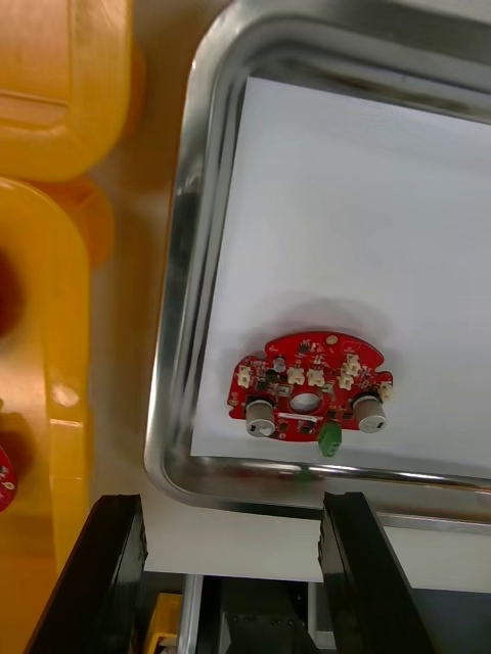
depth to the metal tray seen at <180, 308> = 183 mm
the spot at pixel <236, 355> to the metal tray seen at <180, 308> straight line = 56 mm
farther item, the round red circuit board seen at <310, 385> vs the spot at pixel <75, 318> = the round red circuit board seen at <310, 385>
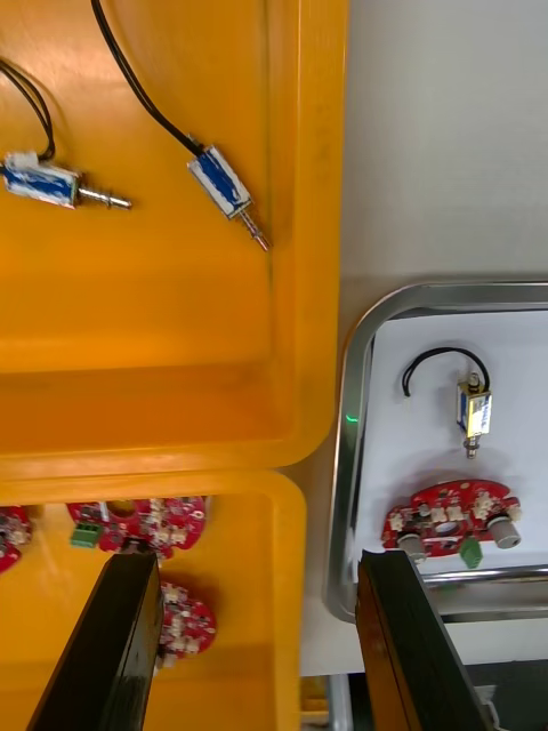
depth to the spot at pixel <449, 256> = 232 mm
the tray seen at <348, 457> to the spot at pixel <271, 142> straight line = 168 mm
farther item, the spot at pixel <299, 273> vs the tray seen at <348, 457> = the tray seen at <348, 457>
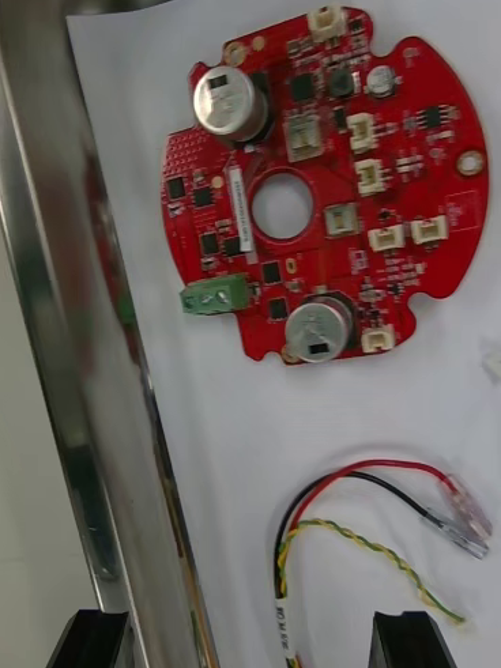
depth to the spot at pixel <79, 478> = 148 mm
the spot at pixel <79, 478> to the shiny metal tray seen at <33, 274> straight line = 57 mm
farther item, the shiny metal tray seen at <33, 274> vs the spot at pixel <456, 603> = the spot at pixel <456, 603>
